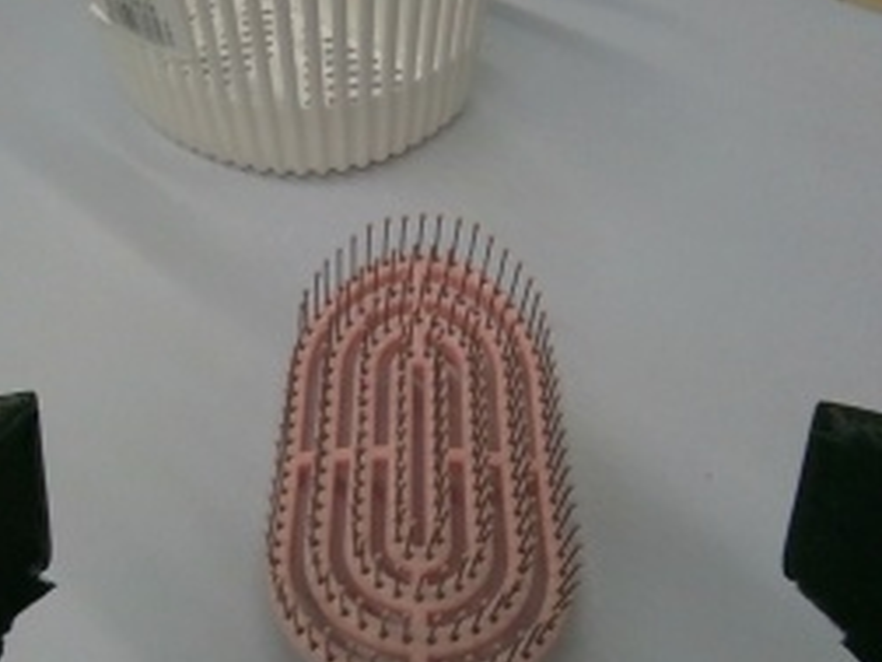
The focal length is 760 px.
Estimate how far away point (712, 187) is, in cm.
25.4
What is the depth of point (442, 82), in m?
0.253
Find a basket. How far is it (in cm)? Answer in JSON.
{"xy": [299, 47], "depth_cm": 22.1}
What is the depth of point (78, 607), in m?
0.183
